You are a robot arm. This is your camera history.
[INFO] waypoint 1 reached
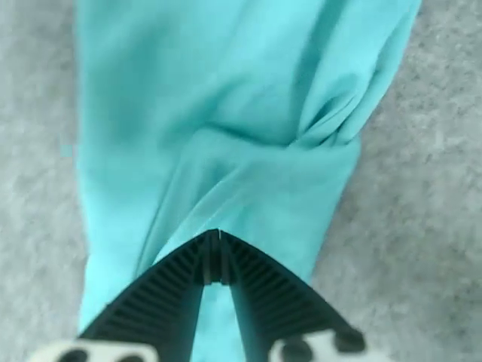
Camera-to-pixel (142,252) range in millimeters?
Roughly 165 mm.
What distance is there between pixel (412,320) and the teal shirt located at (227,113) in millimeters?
Roughly 141 mm.
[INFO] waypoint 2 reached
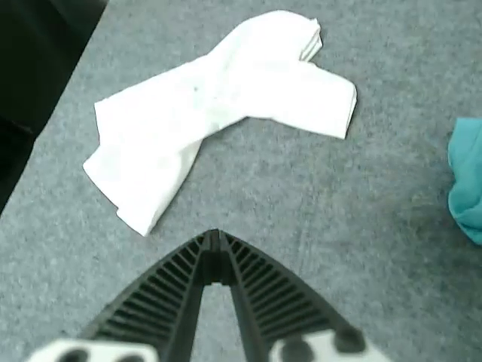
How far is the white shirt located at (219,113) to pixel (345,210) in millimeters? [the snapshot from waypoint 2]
Roughly 169 mm.
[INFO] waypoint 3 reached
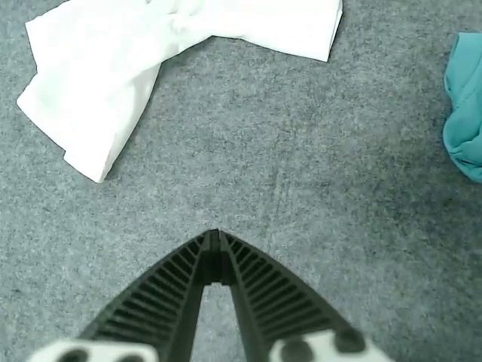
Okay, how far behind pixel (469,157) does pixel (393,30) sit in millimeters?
Roughly 59 mm.
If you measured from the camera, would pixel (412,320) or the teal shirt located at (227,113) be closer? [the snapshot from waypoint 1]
The teal shirt located at (227,113).
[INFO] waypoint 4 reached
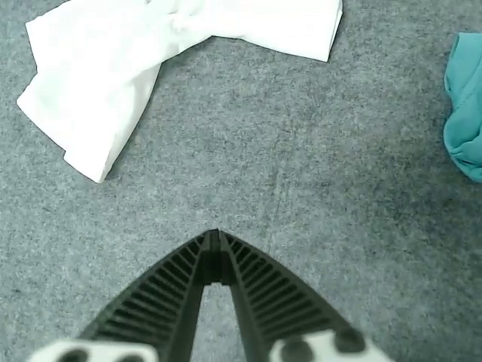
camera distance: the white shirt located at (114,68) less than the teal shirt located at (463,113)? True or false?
False.
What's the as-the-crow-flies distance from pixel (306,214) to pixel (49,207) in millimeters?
Roughly 247 mm.
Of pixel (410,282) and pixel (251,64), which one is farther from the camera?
Pixel (251,64).
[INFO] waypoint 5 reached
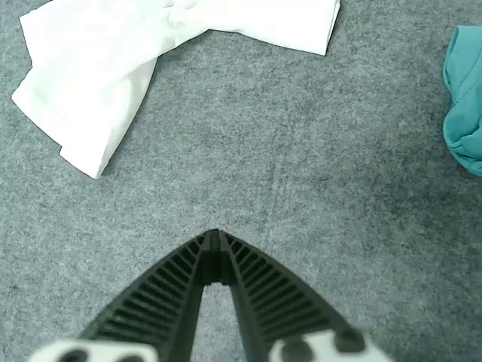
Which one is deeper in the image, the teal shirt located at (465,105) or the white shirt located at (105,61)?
The white shirt.
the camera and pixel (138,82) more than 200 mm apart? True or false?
True.
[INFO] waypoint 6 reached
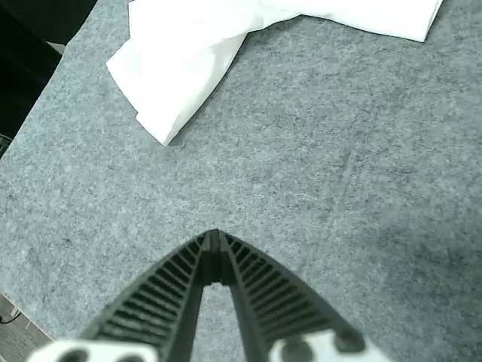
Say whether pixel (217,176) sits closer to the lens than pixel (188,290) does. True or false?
False.
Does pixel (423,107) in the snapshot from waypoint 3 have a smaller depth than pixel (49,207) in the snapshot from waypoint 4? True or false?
True.
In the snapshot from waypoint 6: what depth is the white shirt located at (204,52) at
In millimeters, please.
Roughly 306 mm.
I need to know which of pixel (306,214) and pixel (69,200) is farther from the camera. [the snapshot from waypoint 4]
Pixel (69,200).
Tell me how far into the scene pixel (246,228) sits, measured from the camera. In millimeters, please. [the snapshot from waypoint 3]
Roughly 292 mm.
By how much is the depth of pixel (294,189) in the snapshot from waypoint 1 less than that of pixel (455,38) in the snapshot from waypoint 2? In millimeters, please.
216 mm.
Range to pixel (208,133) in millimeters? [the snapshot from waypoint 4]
Roughly 314 mm.
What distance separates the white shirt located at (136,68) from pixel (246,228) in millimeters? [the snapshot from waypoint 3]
Roughly 170 mm.
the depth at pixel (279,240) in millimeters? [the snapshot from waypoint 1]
Roughly 155 mm.
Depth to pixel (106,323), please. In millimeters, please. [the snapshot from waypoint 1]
Roughly 84 mm.
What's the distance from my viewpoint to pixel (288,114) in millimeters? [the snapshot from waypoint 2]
Roughly 371 mm.
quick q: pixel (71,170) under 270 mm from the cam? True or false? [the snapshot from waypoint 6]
False.
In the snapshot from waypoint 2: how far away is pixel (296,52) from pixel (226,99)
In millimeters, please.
Roughly 98 mm.
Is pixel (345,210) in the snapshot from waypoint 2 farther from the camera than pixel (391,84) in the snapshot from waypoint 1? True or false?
True.
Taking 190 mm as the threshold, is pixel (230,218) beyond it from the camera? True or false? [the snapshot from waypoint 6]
True.
